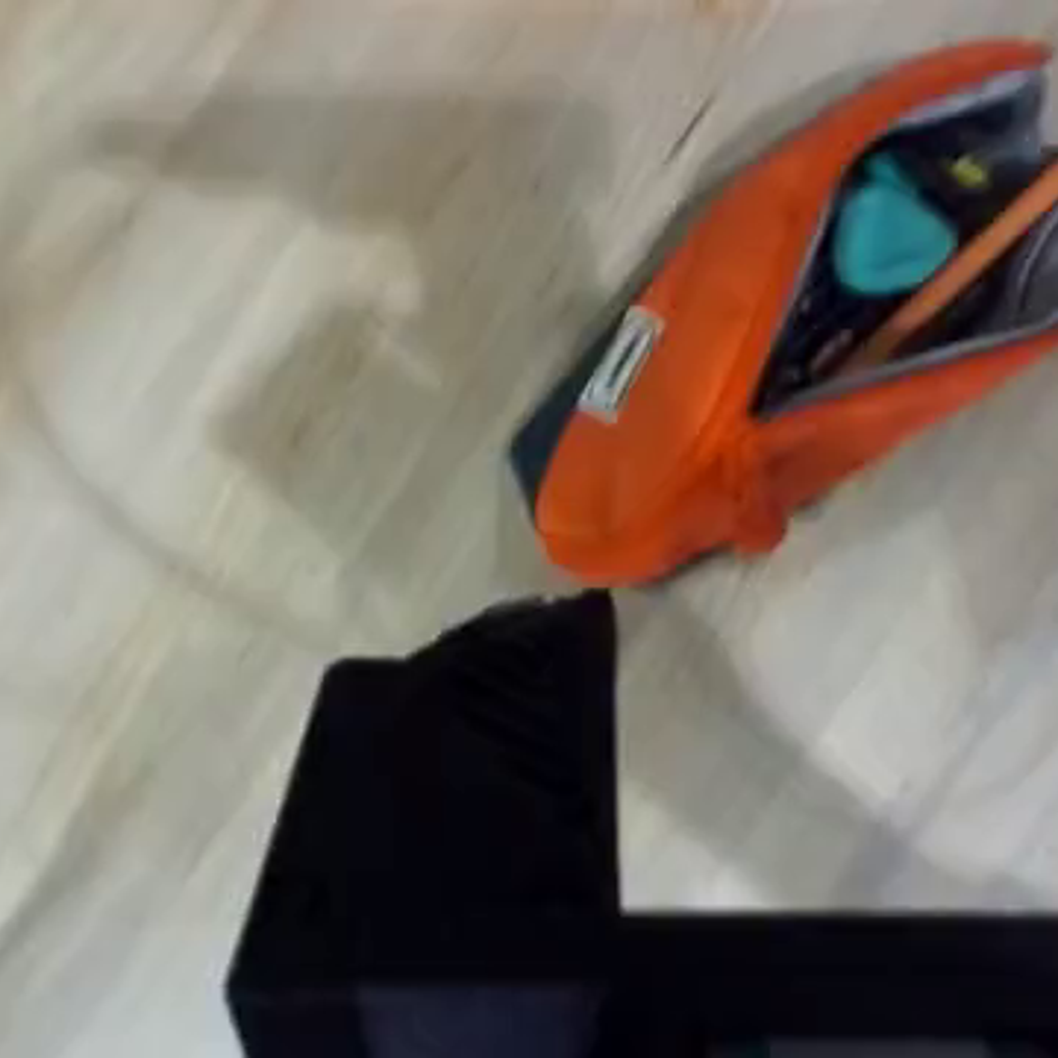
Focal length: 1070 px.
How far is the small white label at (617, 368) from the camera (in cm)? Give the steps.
Actual span ≈ 3.8 cm
Opposite edges: (594, 413), (648, 312)
Apparent span = √((648 - 594)² + (413 - 312)²) = 115 px
Distance from the camera = focal length × actual span / apparent span = 1070 × 3.8 / 115 = 35.4 cm
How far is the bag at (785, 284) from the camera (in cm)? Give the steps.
Actual span ≈ 9.6 cm
Opposite edges: (722, 192), (895, 444)
Apparent span = √((895 - 722)² + (444 - 192)²) = 306 px
Distance from the camera = focal length × actual span / apparent span = 1070 × 9.6 / 306 = 33.6 cm
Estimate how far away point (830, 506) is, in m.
0.42
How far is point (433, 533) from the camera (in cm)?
39.4
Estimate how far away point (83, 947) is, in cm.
40.0
